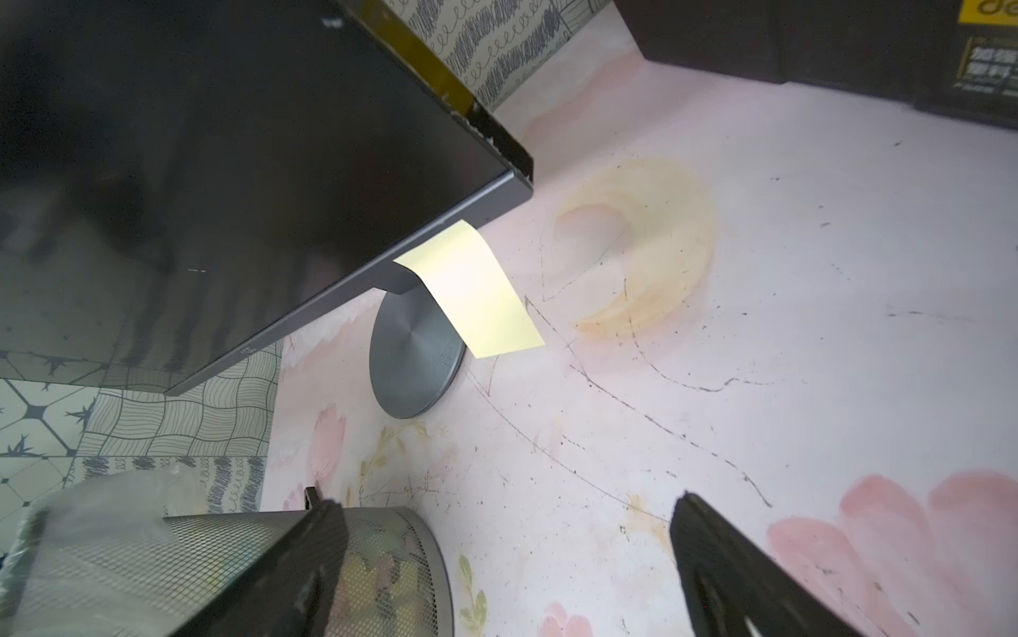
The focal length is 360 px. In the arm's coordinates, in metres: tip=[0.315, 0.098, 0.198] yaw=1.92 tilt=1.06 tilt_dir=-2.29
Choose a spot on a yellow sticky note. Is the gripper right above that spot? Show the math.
Yellow sticky note: at (454, 261)
Spot straight below the gripper: (697, 496)
Offset right in the image ≈ -0.062 m
Offset up in the image ≈ 0.109 m
Image right, in the arm's axes = (cos(yaw), sin(yaw)) = (cos(1.92), sin(1.92)) = (-0.342, 0.940)
Image up, in the arm's axes = (-sin(yaw), cos(yaw)) = (-0.940, -0.342)
Move = offset right × image right + offset up × image up = -0.062 × (-0.342, 0.940) + 0.109 × (-0.940, -0.342) = (-0.081, -0.096) m
Target = tip + move = (0.315, 0.098) + (-0.081, -0.096) = (0.234, 0.002) m
Length of the move = √((-0.081)² + (-0.096)²) = 0.126 m
Lined up (within 0.02 m)? 0.126 ≥ 0.02, so no
